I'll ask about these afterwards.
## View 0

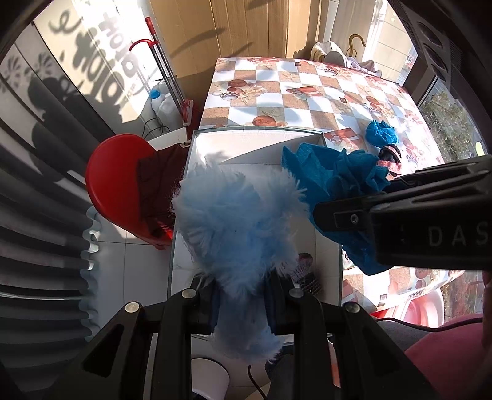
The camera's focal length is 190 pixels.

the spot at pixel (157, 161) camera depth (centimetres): 63.1
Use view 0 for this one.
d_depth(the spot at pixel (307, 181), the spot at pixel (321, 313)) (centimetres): 5.7
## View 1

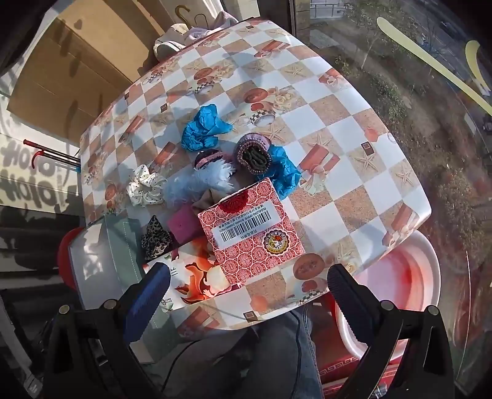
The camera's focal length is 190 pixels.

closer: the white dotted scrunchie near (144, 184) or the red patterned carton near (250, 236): red patterned carton
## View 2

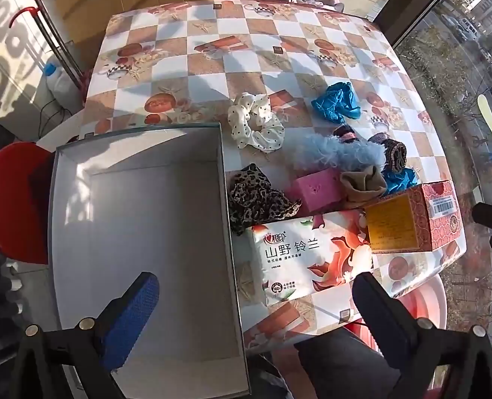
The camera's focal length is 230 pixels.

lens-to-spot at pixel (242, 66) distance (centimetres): 38.0
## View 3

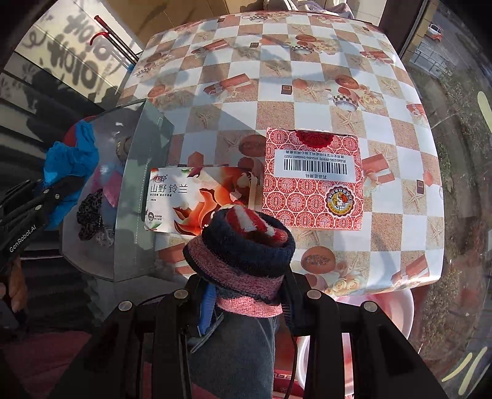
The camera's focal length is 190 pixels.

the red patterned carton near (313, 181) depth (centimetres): 13.1
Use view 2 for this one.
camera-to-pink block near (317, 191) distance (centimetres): 29.9
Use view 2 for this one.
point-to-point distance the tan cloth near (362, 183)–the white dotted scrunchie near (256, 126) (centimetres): 17.7
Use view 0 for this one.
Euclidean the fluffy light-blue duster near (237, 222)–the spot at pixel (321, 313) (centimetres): 5.1
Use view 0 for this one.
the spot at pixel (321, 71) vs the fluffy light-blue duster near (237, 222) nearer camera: fluffy light-blue duster near (237, 222)
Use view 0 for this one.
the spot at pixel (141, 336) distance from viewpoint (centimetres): 5.4
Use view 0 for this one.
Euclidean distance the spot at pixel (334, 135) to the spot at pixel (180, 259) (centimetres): 40.7
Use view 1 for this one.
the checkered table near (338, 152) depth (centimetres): 30.8
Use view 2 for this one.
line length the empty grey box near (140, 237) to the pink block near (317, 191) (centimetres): 24.7
